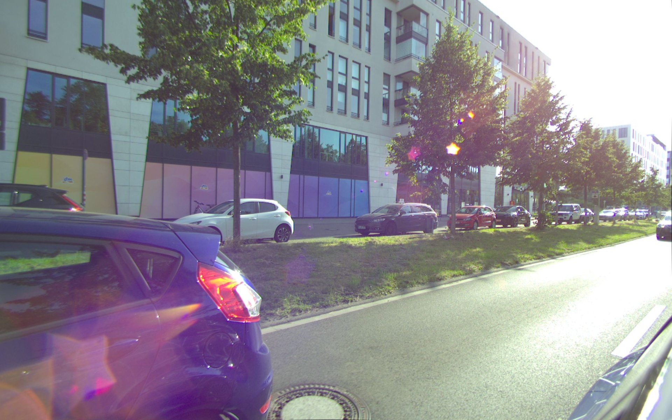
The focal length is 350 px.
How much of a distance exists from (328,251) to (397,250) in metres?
2.25

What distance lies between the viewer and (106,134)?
1805 centimetres

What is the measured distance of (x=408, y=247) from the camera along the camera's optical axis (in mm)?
10877

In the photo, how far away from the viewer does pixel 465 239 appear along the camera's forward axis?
1421 cm

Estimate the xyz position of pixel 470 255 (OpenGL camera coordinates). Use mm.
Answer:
(4026, -1387, -10089)

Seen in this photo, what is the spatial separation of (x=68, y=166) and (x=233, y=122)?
1478 centimetres

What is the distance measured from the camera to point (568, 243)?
13.5 m

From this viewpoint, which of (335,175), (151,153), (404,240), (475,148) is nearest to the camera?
(404,240)

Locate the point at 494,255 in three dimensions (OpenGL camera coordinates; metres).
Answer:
(4.82, -1.40, -10.25)

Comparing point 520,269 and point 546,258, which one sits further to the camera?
point 546,258

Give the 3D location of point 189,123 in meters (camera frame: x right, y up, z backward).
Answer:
(-3.33, 1.88, -8.19)

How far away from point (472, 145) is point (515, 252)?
14.7 ft

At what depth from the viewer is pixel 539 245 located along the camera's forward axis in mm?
12945

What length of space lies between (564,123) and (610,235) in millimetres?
6652

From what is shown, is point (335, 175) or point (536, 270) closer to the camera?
point (536, 270)

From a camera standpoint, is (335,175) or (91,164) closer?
(91,164)

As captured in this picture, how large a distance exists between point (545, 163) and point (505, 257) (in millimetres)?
12359

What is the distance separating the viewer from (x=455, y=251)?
10679 millimetres

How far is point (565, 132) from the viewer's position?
20165mm

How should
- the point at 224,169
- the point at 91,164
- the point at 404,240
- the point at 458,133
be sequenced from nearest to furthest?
the point at 404,240
the point at 458,133
the point at 91,164
the point at 224,169

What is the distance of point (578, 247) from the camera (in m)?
13.0

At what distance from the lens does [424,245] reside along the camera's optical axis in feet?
37.4

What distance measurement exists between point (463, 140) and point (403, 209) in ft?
12.6
